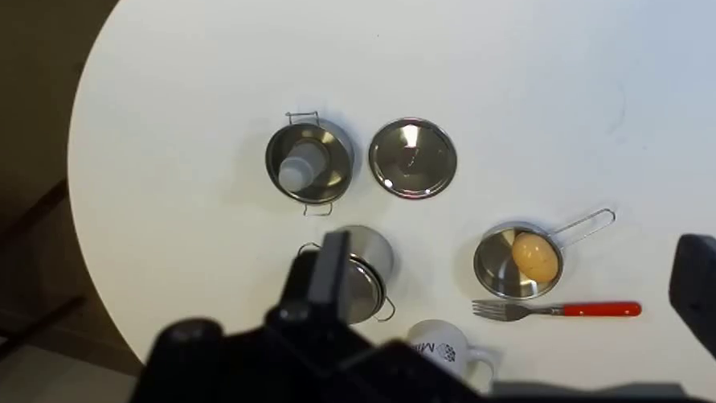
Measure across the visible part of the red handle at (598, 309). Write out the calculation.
Real size ≈ 9.0 cm
Edges: (562, 309), (641, 309)
Size in pixels = 641 - 562 = 79 px
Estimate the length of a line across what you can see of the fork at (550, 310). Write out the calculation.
Real size ≈ 19.8 cm
Edges: (473, 310), (640, 312)
Size in pixels = √((640 - 473)² + (312 - 310)²) = 167 px
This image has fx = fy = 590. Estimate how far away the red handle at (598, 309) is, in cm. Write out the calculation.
Distance from the camera = focal length × real size / size in pixels = 590 × 9.0 / 79 = 67.2 cm
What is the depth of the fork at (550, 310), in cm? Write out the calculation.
Distance from the camera = focal length × real size / size in pixels = 590 × 19.8 / 167 = 70.0 cm
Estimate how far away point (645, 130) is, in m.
0.61
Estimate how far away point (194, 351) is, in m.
0.10
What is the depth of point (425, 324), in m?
0.78
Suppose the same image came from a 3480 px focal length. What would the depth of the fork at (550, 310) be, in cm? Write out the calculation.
Distance from the camera = focal length × real size / size in pixels = 3480 × 19.8 / 167 = 412.6 cm
